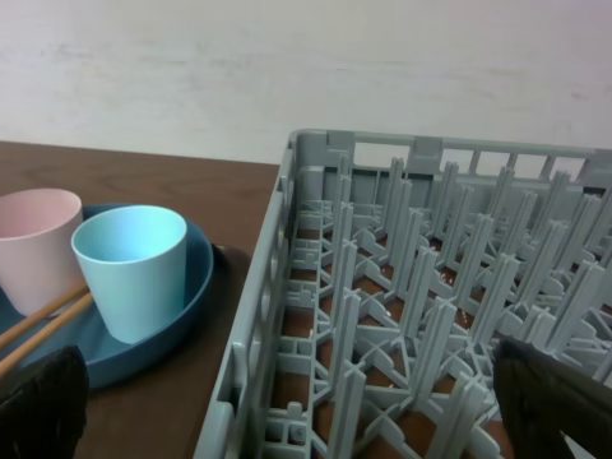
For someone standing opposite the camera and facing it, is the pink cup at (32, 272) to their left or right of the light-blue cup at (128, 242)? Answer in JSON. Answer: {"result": "right"}
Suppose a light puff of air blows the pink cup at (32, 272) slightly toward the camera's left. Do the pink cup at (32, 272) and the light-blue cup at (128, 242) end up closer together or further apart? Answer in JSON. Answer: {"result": "further apart"}
